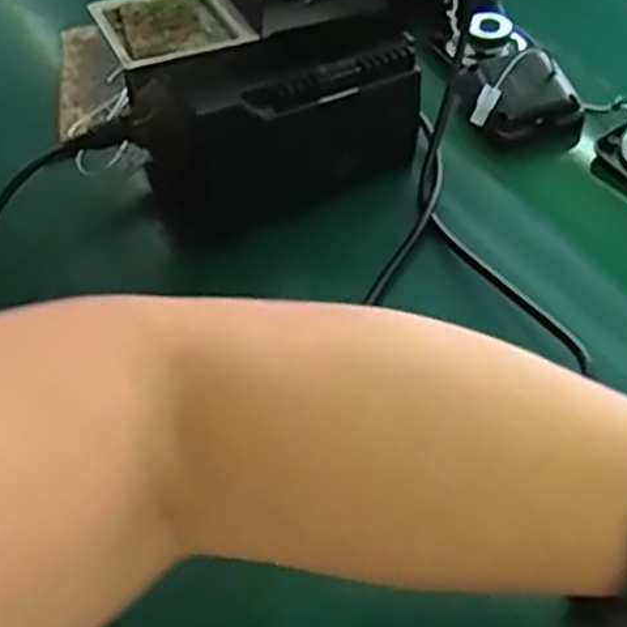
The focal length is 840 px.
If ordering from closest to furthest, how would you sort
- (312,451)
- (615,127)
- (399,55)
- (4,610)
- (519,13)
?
1. (4,610)
2. (312,451)
3. (399,55)
4. (615,127)
5. (519,13)

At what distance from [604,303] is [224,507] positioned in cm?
31.7

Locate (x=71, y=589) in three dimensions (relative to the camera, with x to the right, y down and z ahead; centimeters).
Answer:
(-6.3, 7.2, 22.3)

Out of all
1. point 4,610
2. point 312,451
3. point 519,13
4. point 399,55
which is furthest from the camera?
point 519,13

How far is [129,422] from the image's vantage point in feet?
0.720

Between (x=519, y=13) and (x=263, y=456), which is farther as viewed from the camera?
(x=519, y=13)

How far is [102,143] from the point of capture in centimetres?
52.0

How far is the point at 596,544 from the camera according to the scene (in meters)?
0.234

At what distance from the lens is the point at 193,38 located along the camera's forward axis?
16.95 inches

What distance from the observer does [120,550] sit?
0.228m

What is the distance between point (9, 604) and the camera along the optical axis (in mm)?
211

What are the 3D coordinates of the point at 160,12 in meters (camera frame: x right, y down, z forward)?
(-0.082, -0.161, 0.446)

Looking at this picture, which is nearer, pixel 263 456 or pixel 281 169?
pixel 263 456

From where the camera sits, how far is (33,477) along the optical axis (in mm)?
207

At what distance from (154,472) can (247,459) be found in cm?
2.5

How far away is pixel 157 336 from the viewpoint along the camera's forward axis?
23.1 cm

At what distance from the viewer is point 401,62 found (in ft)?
1.525

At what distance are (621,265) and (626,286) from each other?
0.015m

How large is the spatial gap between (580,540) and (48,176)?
382 millimetres

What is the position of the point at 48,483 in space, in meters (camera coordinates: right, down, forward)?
(-0.064, 0.041, 0.209)

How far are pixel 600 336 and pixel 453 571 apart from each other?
0.854 ft
